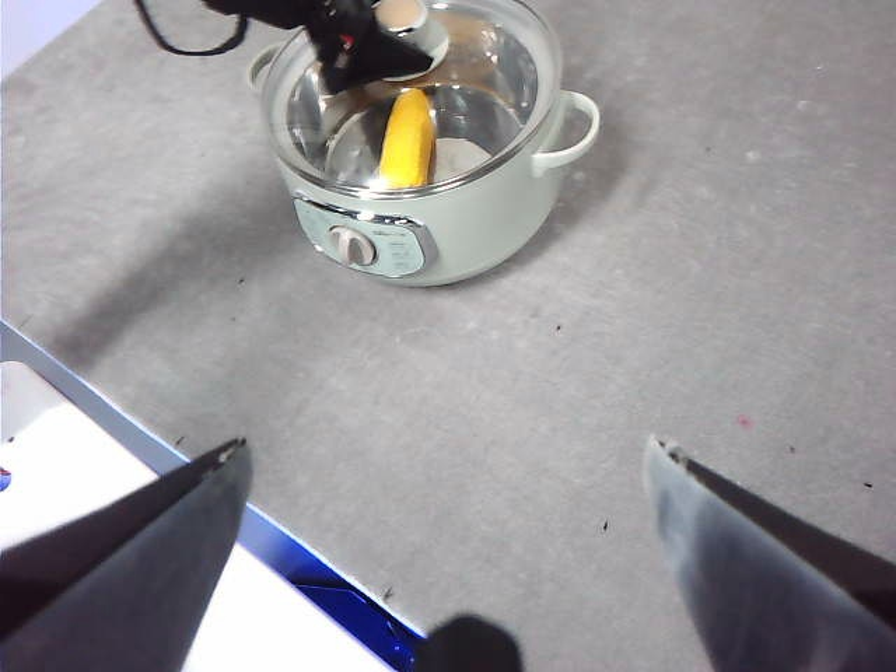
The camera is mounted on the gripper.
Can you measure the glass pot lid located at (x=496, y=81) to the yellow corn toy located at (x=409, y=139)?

99 mm

